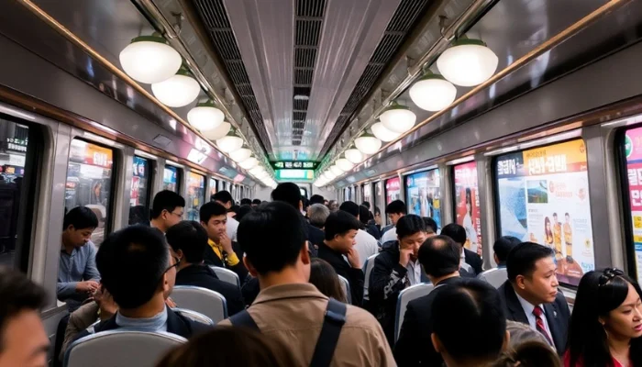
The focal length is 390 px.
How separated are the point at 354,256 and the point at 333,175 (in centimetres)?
988

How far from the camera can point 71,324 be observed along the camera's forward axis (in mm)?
1882

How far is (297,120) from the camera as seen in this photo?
24.5 ft

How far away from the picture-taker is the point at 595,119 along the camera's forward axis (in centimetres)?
301

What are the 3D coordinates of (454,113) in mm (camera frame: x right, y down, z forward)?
(1665, -875, 4863)

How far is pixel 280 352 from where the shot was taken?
1.83 ft

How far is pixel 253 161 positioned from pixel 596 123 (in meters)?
7.82

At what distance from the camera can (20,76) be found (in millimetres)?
2609

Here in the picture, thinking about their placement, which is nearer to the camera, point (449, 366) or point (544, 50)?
point (449, 366)

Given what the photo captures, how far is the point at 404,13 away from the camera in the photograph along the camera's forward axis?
3.03 meters

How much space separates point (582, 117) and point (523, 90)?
2.41 ft

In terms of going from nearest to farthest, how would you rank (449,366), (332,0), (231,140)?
1. (449,366)
2. (332,0)
3. (231,140)

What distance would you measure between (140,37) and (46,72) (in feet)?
3.23

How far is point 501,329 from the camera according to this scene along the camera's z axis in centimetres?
138

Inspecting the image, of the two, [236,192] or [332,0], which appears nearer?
[332,0]

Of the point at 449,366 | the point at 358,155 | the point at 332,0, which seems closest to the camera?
the point at 449,366

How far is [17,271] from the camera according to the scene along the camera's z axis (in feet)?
3.10

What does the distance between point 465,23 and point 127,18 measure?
2289 millimetres

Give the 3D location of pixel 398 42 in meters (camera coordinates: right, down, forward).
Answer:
(0.72, -1.31, 3.62)

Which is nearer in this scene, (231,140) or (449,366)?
(449,366)

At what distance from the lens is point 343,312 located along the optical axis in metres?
1.15

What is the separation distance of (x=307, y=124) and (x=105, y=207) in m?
4.04

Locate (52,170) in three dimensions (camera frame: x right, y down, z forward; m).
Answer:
(-2.22, -0.11, 3.23)
